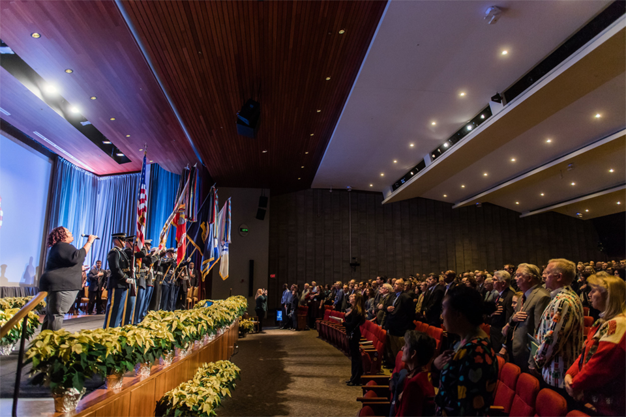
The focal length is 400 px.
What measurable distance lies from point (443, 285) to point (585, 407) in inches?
183

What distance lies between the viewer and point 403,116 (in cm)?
1070

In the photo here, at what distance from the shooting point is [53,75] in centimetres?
730

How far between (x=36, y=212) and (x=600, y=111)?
15.2 meters

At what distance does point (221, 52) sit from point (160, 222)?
300 inches

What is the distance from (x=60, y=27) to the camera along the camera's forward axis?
19.2 ft

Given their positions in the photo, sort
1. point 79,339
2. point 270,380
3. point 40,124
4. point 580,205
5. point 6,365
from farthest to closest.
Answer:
1. point 580,205
2. point 40,124
3. point 270,380
4. point 6,365
5. point 79,339

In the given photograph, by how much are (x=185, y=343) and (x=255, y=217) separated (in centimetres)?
1408

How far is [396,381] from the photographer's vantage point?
246 centimetres

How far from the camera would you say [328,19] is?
6363 millimetres

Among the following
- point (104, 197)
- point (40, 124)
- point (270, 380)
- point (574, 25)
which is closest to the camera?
point (270, 380)

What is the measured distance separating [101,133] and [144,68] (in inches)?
200

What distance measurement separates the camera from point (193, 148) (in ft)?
38.2

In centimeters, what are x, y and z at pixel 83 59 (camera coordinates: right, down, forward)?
(-388, -252, 670)

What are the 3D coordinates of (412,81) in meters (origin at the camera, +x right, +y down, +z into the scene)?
(2.20, -2.83, 8.77)

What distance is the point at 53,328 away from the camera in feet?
12.8

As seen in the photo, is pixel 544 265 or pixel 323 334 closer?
pixel 323 334

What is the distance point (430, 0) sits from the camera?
625cm

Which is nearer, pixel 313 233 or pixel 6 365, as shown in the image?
pixel 6 365

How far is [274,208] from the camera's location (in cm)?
1877

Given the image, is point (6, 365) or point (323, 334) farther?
point (323, 334)

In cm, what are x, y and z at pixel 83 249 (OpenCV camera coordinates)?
(-241, 43, 415)

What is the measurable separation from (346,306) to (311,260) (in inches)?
315
